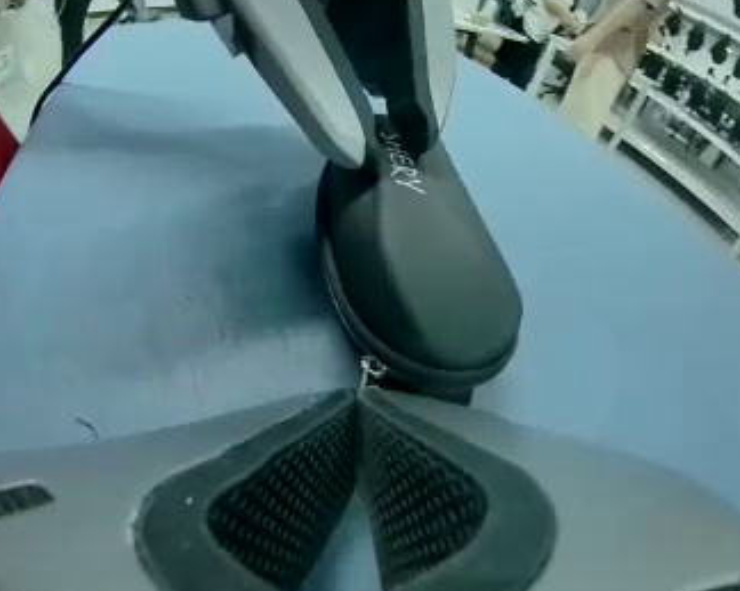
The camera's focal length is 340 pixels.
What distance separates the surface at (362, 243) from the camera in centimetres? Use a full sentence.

The distance from the camera to the surface at (362, 243) comes out to 11.1 cm.

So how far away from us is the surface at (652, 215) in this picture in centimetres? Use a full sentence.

The distance from the camera to the surface at (652, 215) is 31.2 cm.

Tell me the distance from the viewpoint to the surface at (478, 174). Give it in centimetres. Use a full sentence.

The scene depth at the surface at (478, 174) is 28.2 cm.

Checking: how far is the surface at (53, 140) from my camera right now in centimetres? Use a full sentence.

The camera sees the surface at (53, 140) at a depth of 19.6 cm.

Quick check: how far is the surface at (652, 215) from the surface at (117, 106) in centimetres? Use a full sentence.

Between the surface at (652, 215) and the surface at (117, 106), the distance is 55.7 cm.

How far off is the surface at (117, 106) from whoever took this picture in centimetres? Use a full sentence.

The surface at (117, 106) sits 24.0 cm from the camera.

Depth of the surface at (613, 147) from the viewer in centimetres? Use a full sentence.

The camera sees the surface at (613, 147) at a depth of 261.5 cm.

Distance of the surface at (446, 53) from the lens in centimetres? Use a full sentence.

The z-distance from the camera to the surface at (446, 53) is 11.9 cm.

